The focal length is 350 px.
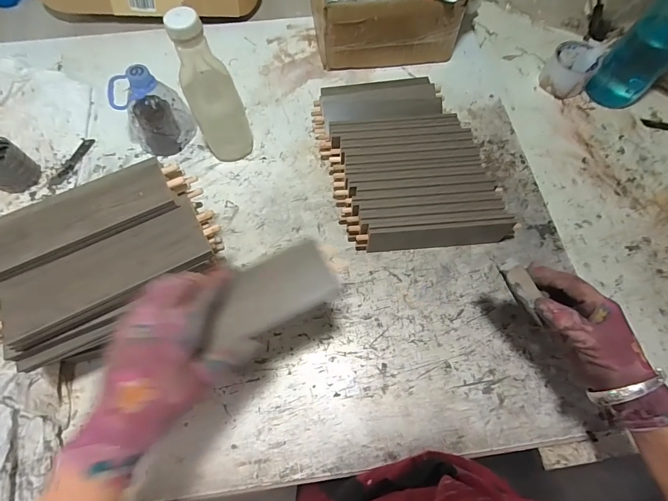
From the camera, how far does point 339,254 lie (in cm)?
52.9

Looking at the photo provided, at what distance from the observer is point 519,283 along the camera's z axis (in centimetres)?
35.8

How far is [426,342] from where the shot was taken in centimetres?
47.5

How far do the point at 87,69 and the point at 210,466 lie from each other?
0.735 m

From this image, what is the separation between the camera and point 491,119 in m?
0.647

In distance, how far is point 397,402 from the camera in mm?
443

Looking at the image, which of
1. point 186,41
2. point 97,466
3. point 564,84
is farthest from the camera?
point 564,84

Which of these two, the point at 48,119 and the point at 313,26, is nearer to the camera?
the point at 48,119

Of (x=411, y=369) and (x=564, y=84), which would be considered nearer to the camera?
(x=411, y=369)

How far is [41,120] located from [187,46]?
38.4cm

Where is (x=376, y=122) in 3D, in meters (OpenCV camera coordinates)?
(0.068, -0.202, 0.550)

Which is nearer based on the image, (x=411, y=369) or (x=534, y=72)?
(x=411, y=369)

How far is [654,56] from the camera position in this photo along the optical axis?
620mm

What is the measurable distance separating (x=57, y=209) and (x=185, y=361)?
0.227m

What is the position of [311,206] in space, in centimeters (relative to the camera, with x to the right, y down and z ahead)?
(-3.7, -7.0, 56.0)

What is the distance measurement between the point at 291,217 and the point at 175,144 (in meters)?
0.241

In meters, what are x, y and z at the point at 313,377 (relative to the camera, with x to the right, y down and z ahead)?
(-0.027, 0.166, 0.457)

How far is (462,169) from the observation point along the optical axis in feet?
1.720

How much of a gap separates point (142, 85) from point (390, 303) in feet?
1.593

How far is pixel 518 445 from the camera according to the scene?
42.5cm

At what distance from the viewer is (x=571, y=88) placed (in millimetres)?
677

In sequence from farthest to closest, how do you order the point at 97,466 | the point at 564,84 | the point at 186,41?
the point at 564,84 > the point at 186,41 > the point at 97,466

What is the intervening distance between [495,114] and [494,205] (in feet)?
0.839
